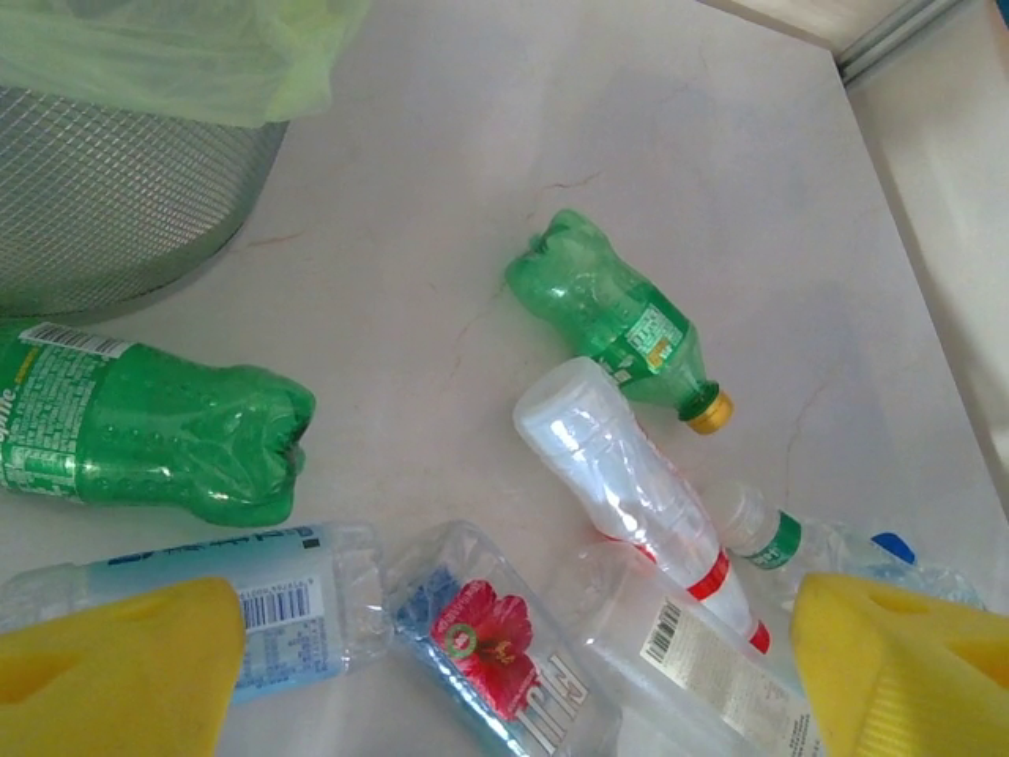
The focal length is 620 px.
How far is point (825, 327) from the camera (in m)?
0.53
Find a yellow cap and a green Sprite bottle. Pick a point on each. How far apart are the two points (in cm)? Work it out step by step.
Yellow cap: at (716, 413), depth ≈ 37.3 cm
Green Sprite bottle: at (573, 283), depth ≈ 34.3 cm
Difference across the image ≈ 11.6 cm
Depth difference = 37.3 − 34.3 = 3.0 cm
Straight-line distance = √(difference across the image² + depth difference²) = √(11.6² + 3.0²) = 12.0 cm
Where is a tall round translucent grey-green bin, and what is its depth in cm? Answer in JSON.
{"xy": [117, 197], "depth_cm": 18.7}
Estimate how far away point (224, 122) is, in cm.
15.4
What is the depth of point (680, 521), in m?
0.32
